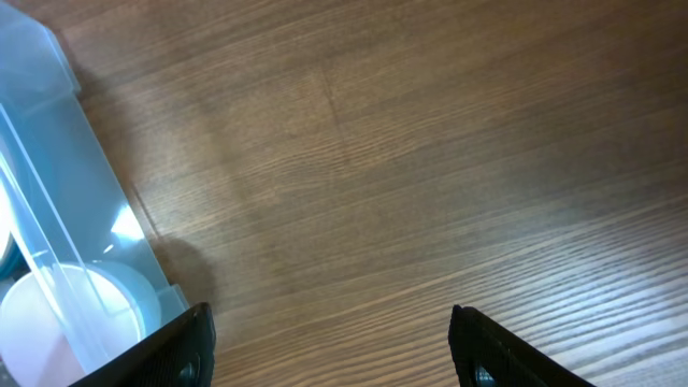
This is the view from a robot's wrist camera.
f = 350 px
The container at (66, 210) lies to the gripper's left.
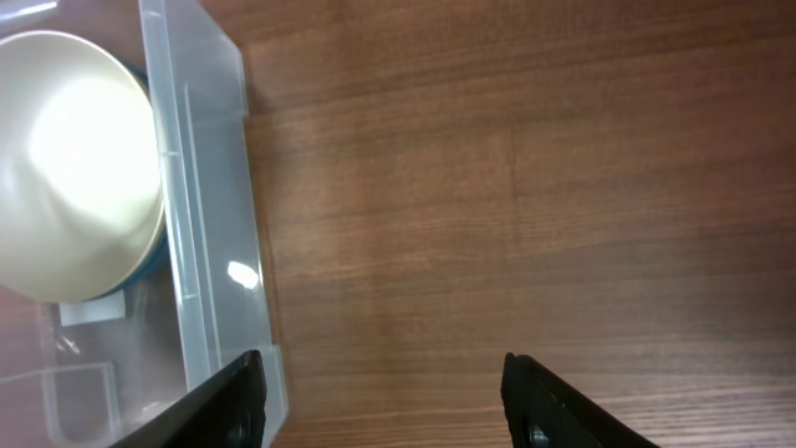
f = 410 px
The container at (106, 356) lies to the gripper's left.
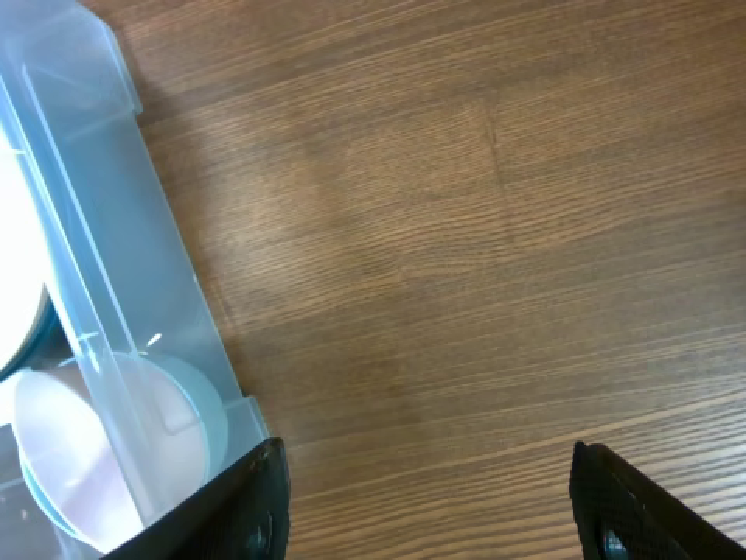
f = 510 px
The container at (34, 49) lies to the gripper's left.
